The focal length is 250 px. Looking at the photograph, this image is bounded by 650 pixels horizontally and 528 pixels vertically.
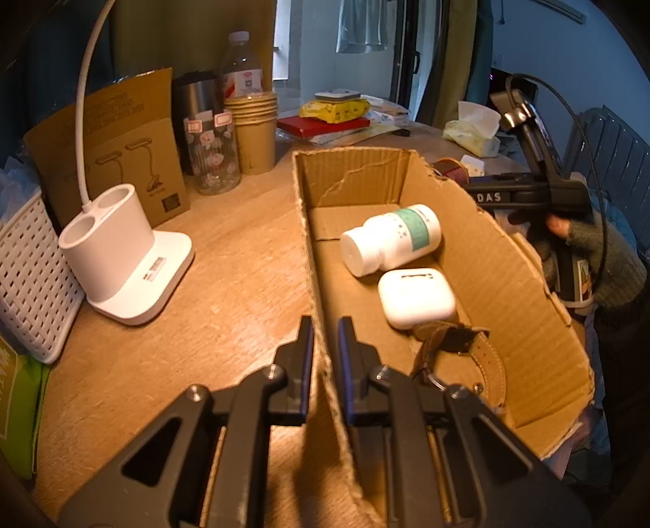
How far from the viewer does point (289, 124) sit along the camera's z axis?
0.41m

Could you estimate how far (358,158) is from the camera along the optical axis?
0.762 feet

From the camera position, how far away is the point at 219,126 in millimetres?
237

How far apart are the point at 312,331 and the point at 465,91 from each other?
1266 mm

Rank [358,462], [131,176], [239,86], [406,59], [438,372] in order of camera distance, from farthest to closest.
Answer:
[406,59] → [239,86] → [131,176] → [438,372] → [358,462]

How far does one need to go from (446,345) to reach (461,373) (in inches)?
0.89

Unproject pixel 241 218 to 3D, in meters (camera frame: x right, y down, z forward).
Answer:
(-0.089, -0.047, 0.255)

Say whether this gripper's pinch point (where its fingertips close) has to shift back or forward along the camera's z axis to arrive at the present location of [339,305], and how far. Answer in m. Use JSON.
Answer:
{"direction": "forward", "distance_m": 0.043}

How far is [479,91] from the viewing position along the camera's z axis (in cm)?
76.5

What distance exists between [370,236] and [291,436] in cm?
13.6

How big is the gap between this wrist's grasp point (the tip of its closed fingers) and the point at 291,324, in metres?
0.04

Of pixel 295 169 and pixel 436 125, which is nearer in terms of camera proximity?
pixel 295 169

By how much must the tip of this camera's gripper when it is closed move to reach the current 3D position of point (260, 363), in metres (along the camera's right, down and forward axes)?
(-0.039, 0.028, 0.012)

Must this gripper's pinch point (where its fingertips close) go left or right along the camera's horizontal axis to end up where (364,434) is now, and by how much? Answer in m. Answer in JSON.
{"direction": "right", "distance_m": 0.022}

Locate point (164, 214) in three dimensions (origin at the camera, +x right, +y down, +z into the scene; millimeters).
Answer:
(-187, -56, 245)

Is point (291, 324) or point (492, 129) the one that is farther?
point (492, 129)

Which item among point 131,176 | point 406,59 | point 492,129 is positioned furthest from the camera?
point 406,59

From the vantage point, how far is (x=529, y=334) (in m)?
0.10

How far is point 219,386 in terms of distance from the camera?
0.13m

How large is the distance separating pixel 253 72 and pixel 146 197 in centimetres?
24.2

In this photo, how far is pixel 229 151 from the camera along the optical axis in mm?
270

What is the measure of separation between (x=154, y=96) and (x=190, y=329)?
0.22 metres

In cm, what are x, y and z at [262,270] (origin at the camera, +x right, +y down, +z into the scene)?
(-5.0, 0.6, 20.1)

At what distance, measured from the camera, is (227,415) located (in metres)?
0.06

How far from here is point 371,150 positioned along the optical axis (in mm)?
227

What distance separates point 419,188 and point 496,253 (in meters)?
0.11

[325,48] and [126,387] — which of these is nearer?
[126,387]
